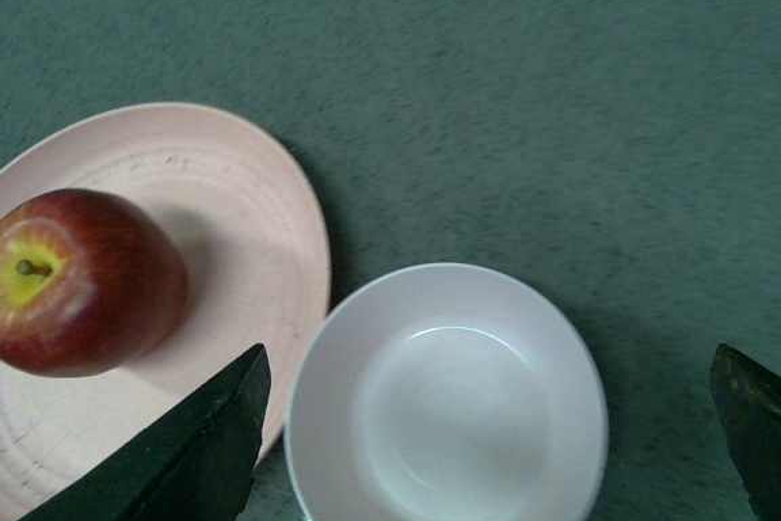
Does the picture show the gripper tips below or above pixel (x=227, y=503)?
above
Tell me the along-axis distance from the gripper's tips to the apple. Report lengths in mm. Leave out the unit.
99
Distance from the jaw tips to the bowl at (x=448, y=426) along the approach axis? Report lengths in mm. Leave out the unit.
90
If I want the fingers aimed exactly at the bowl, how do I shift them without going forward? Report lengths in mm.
left 2, then down 124
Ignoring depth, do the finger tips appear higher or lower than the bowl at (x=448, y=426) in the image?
higher
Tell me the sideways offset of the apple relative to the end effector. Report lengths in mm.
left 143
